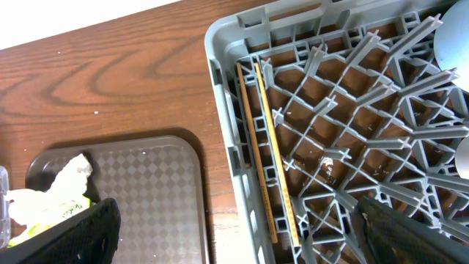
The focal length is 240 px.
1. If this image were projected onto a thin screen and watched from in front of the screen, would the pale-blue cup at (453, 37) appear to the left or right of the chopsticks at (274, 147)?
Right
2. After the wrist spins the camera half a turn around its viewing axis, where would the pale-blue cup at (453, 37) be relative to the chopsticks at (274, 147): left or right?
Left
